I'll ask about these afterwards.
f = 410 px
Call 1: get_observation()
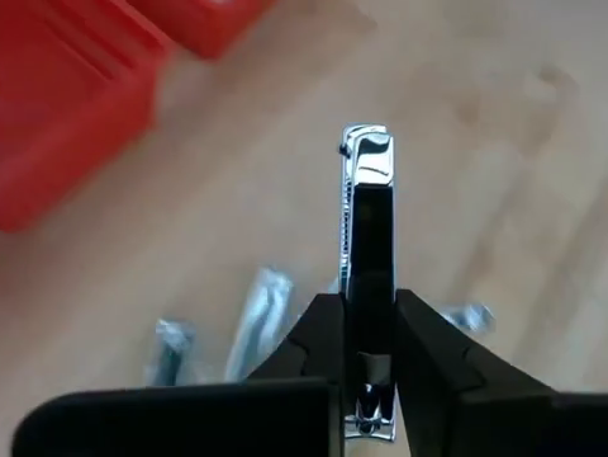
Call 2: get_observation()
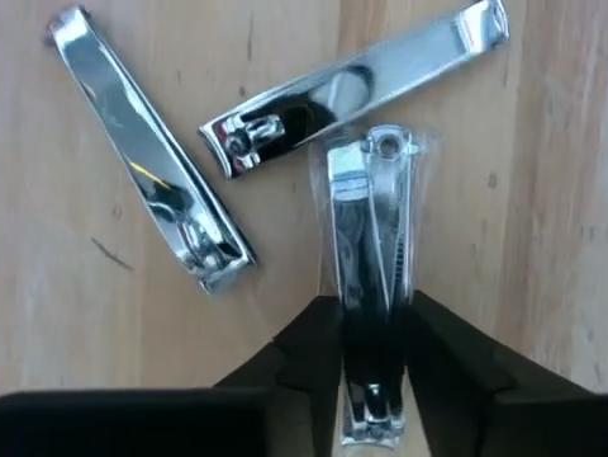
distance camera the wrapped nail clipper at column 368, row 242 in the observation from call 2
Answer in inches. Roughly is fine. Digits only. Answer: 3
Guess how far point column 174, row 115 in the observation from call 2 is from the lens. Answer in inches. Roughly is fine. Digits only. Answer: 4
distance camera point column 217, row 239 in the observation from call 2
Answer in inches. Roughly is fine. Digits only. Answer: 4
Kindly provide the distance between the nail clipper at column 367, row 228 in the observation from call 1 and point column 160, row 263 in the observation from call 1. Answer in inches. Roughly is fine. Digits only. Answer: 6
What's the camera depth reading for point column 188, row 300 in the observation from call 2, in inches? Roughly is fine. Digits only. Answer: 4
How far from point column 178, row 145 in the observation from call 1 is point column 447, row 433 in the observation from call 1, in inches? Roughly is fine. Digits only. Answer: 8
